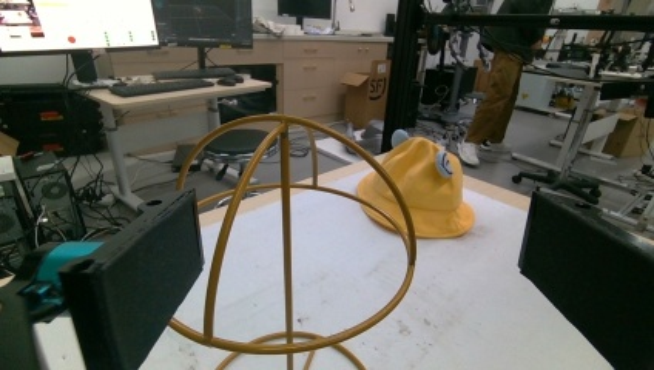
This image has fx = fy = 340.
Q: Does the camera see the surface at (455, 349) from a shorter distance than the hat at (420, 188)? (yes/no)
A: Yes
Q: For this image, determine the depth of the surface at (142, 54). I need it in metres. Reply in plain English.
A: Seen from the camera, the surface at (142, 54) lies at a depth of 2.20 meters.
Q: Please tell me the depth of the surface at (623, 165) as seen from the camera. I need it in metres. Reply in plain English.
A: The camera sees the surface at (623, 165) at a depth of 2.78 meters.
Q: Find the real distance, not the image one, between the hat at (420, 188) and the surface at (246, 144). I need it in metres. Reply in plain English.
A: The estimated distance from the surface at (246, 144) to the hat at (420, 188) is 0.96 meters.
